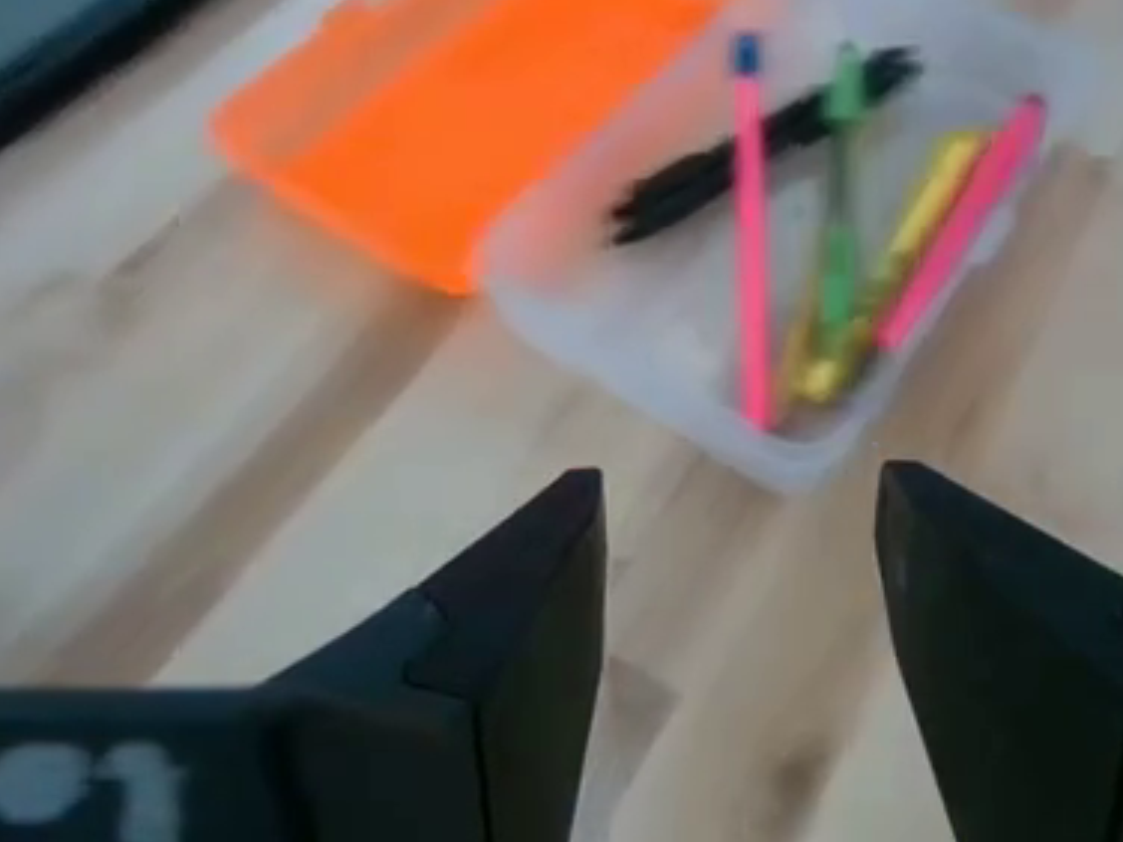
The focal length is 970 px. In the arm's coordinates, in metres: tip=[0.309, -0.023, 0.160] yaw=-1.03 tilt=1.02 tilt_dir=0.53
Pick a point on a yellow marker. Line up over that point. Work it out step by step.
Yellow marker: at (831, 374)
Going straight down, the gripper lands at: (697, 836)
Gap right in the image ~ 0.045 m
Gap up in the image ~ 0.129 m
Image right, in the arm's axes = (cos(yaw), sin(yaw)) = (cos(-1.03), sin(-1.03)) = (0.515, -0.857)
Image up, in the arm's axes = (-sin(yaw), cos(yaw)) = (0.857, 0.515)
Move = gap right * image right + gap up * image up = 0.045 * (0.515, -0.857) + 0.129 * (0.857, 0.515) = (0.134, 0.028) m
Target = tip + move = (0.309, -0.023) + (0.134, 0.028) = (0.443, 0.005) m
Length of the move = sqrt(0.134**2 + 0.028**2) = 0.137 m
Lined up to begin with (within 0.02 m)? 0.137 >= 0.02, so no
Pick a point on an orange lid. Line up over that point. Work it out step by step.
Orange lid: at (461, 70)
Going straight down, the gripper lands at: (697, 836)
Gap right in the image ~ -0.095 m
Gap up in the image ~ 0.296 m
Image right, in the arm's axes = (cos(yaw), sin(yaw)) = (cos(-1.03), sin(-1.03)) = (0.515, -0.857)
Image up, in the arm's axes = (-sin(yaw), cos(yaw)) = (0.857, 0.515)
Move = gap right * image right + gap up * image up = -0.095 * (0.515, -0.857) + 0.296 * (0.857, 0.515) = (0.205, 0.234) m
Target = tip + move = (0.309, -0.023) + (0.205, 0.234) = (0.514, 0.211) m
Length of the move = sqrt(0.205**2 + 0.234**2) = 0.311 m
Lined up to begin with (within 0.02 m)? 0.311 >= 0.02, so no
